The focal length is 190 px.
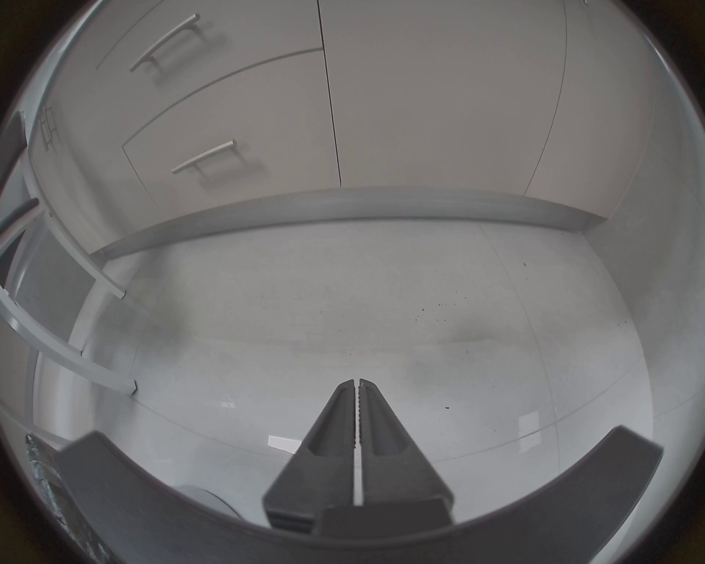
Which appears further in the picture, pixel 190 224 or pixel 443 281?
pixel 190 224

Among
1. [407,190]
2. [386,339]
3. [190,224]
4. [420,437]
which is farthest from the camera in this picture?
[190,224]

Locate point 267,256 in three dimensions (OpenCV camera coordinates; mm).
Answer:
(-181, -54, 388)

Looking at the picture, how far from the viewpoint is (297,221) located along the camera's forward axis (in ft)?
1.47

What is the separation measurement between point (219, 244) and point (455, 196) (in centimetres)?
58.1

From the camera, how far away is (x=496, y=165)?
0.816ft

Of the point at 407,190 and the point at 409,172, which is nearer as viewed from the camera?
the point at 409,172

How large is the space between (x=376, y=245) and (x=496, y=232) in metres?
0.30

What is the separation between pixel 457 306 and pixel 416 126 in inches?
11.26

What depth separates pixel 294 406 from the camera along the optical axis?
0.719ft

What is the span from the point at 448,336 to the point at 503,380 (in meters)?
0.11

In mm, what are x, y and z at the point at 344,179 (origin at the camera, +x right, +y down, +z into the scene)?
(-13, -175, 304)

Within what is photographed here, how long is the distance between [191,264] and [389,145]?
52.0 cm

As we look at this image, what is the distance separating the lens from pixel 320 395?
0.23 metres

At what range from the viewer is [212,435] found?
18.8cm

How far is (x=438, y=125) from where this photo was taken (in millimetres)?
216

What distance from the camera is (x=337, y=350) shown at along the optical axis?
26.3cm

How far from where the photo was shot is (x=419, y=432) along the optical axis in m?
0.19

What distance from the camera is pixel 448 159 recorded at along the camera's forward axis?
0.26m

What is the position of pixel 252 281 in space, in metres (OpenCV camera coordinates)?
(-0.194, 0.000, 0.350)

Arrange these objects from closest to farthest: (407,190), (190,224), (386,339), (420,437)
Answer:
1. (420,437)
2. (386,339)
3. (407,190)
4. (190,224)

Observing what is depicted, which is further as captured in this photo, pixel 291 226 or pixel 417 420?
pixel 291 226

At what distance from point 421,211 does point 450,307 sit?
231 mm
